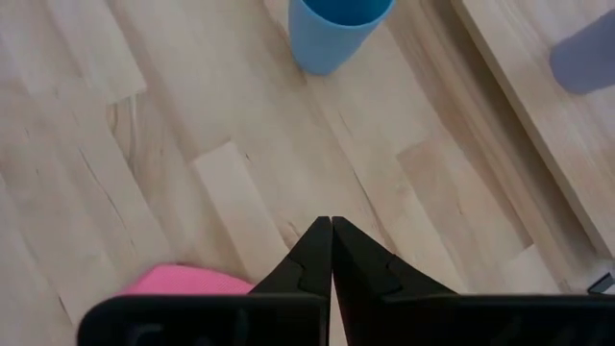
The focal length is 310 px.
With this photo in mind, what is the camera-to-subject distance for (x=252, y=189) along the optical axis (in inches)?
11.46

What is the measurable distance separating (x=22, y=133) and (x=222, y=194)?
178mm

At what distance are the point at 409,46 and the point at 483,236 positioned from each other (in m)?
0.215

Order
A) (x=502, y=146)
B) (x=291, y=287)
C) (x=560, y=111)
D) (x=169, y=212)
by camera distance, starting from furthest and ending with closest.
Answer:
(x=502, y=146)
(x=560, y=111)
(x=169, y=212)
(x=291, y=287)

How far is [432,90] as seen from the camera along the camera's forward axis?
334 mm

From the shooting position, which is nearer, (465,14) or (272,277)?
(272,277)

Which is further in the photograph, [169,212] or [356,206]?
[356,206]

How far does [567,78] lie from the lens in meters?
0.297

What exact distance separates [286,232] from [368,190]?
8.9 centimetres

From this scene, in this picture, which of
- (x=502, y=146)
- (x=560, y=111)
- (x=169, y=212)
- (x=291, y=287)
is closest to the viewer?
(x=291, y=287)

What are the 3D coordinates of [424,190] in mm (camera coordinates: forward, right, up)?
(317, 121, -15)

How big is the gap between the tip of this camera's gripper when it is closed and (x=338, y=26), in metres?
0.158

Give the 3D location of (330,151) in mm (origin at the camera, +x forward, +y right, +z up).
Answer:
(307, 24, 24)

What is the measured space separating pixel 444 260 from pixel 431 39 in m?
0.237

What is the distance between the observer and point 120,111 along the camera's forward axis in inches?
11.14

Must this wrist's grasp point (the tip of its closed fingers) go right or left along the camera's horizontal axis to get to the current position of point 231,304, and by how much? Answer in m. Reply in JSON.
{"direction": "left", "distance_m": 0.019}

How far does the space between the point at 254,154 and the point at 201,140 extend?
1.97 inches

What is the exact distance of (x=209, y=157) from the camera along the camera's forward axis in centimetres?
28.9

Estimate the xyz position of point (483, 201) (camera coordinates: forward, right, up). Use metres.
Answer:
(0.326, 0.187, -0.027)

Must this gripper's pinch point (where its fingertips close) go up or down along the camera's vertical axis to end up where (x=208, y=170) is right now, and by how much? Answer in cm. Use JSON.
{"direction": "up", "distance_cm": 2.3}

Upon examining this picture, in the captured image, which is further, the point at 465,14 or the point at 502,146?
the point at 502,146

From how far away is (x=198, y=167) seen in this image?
28.6 centimetres

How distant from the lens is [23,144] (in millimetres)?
267

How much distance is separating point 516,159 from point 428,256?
14.9cm

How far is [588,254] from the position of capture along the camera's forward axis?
0.336m

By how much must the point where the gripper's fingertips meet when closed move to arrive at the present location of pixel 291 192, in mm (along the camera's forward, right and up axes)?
(187, -23, 3)

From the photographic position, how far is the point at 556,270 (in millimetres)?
328
